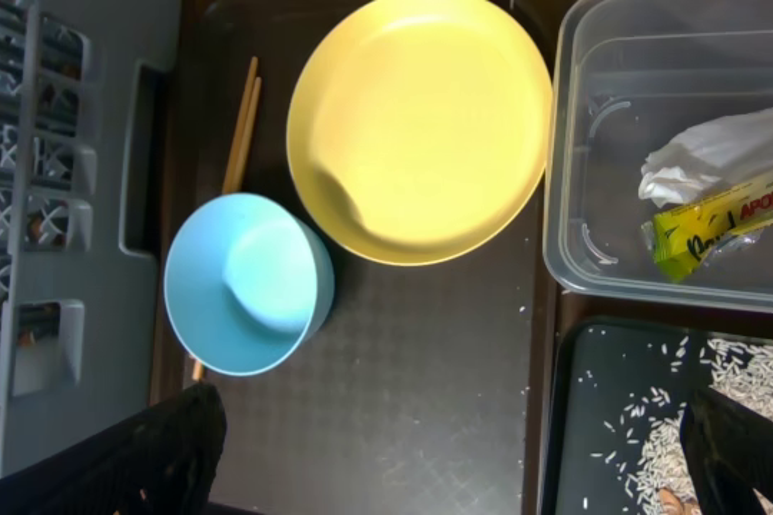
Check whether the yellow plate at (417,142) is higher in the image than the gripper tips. Yes.
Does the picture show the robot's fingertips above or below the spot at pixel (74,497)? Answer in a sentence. In the picture, the robot's fingertips are above the spot at pixel (74,497).
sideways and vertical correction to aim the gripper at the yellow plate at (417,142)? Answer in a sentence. The offset is 2.2 cm to the left and 0.8 cm up.
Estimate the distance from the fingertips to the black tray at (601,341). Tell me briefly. Something like 21.9 cm.
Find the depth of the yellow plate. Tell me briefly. 32.5 cm, roughly.
